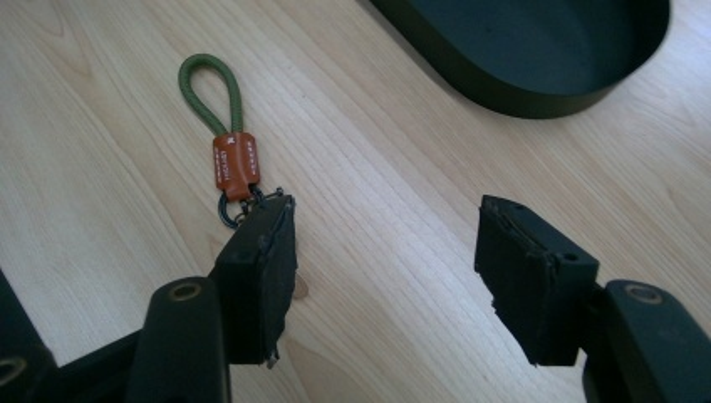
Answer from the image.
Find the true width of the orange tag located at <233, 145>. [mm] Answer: 25mm
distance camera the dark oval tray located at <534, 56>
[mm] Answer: 246mm
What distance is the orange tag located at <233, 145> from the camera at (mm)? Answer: 212mm
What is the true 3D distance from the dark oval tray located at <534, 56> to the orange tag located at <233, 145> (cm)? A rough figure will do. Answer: 21cm
